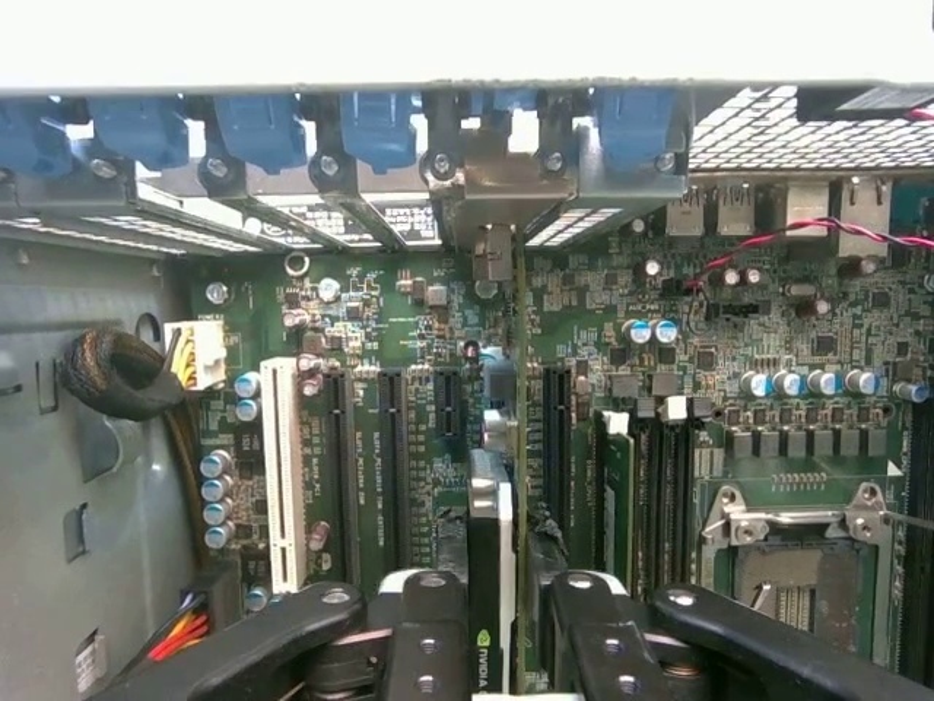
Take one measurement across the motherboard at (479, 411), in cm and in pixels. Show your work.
Actual span: about 26.6 cm
Opposite edges: (224, 389), (910, 450)
Span in the image = sqrt((910 - 224)^2 + (450 - 389)^2) = 689 px
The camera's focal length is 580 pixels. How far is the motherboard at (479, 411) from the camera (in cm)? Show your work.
Depth = focal length * actual span / span in the image = 580 * 26.6 / 689 = 22.4 cm
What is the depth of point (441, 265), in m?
0.214
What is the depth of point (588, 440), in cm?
22.0
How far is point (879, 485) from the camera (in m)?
0.223
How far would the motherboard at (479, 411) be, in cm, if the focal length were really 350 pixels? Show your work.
Depth = focal length * actual span / span in the image = 350 * 26.6 / 689 = 13.5 cm
